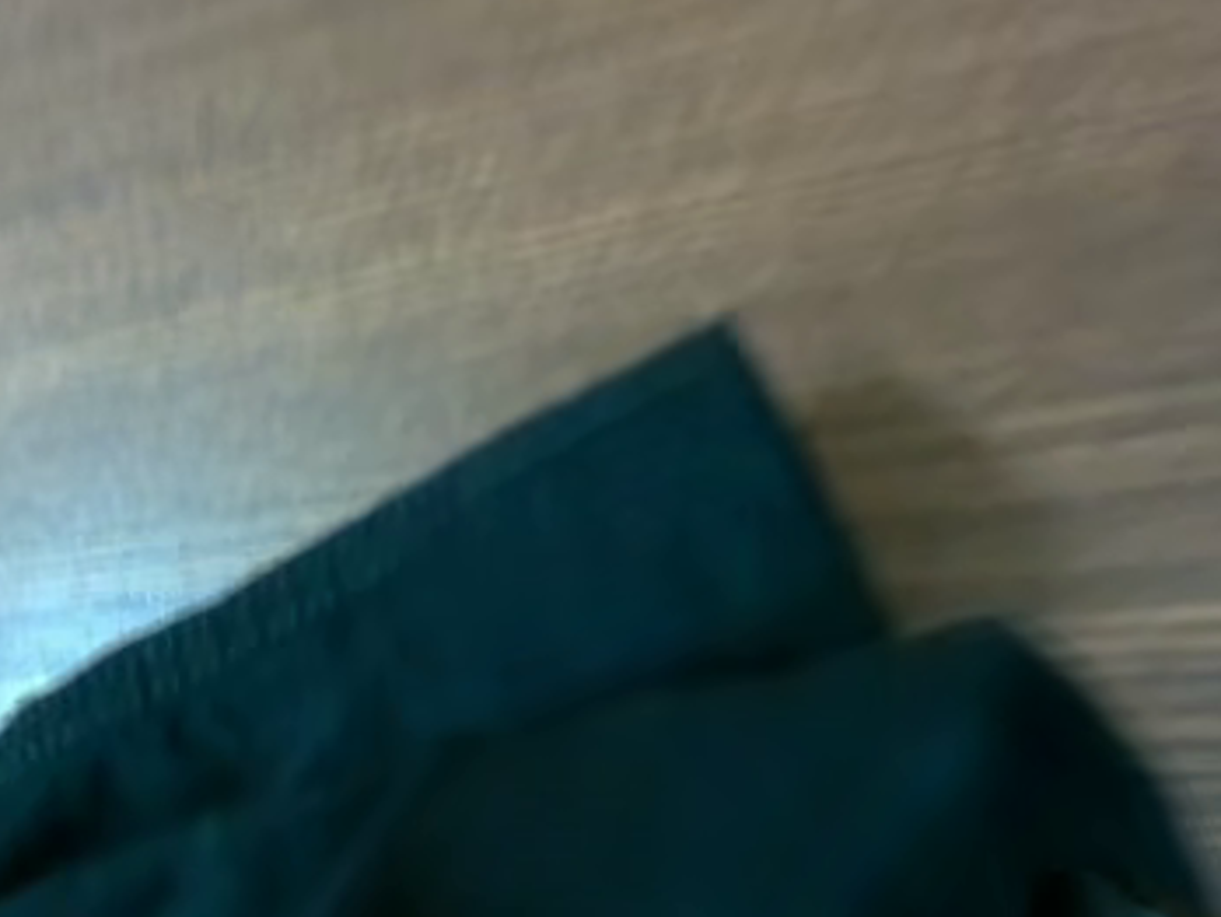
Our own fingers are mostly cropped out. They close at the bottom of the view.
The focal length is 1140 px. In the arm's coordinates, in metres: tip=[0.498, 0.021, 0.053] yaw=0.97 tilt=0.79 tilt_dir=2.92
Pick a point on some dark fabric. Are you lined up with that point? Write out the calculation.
Dark fabric: pixel (526, 827)
Spot straight below the gripper: (663, 883)
Offset right in the picture: about -0.018 m
Offset up in the picture: about 0.007 m
Picture right, in the arm's axes = (cos(yaw), sin(yaw)) = (cos(0.97), sin(0.97)) = (0.565, 0.825)
Picture up, in the arm's axes = (-sin(yaw), cos(yaw)) = (-0.825, 0.565)
Move = offset right * picture right + offset up * picture up = -0.018 * (0.565, 0.825) + 0.007 * (-0.825, 0.565) = (-0.016, -0.011) m
Goal = tip + move = (0.498, 0.021) + (-0.016, -0.011) = (0.482, 0.010) m
Length of the move = sqrt((-0.016)^2 + (-0.011)^2) = 0.019 m
Lined up (within 0.02 m)? 0.019 < 0.02, so yes
